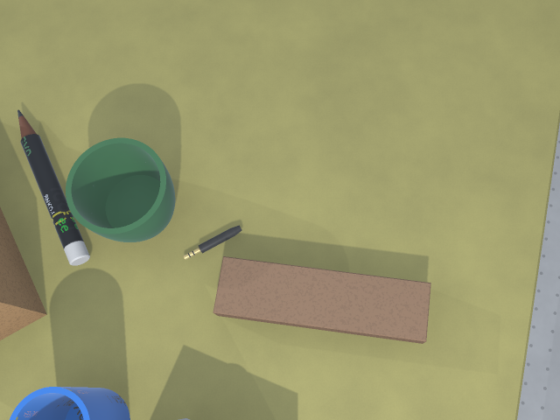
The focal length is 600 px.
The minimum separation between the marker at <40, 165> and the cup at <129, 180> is 1.6cm.
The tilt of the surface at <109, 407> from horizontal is 90 deg.
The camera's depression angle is 73 deg.
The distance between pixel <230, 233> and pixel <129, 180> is 9.5cm.
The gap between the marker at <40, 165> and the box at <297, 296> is 10.5cm.
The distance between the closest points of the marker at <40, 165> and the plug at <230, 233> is 7.2cm.
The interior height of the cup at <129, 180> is 5.0cm.
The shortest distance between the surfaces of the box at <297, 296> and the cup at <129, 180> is 5.1cm.
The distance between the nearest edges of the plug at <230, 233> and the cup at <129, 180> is 2.6cm.
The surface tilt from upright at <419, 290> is 90 deg.
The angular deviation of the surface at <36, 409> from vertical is 0 deg.
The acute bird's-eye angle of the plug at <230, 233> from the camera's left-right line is 28 deg.
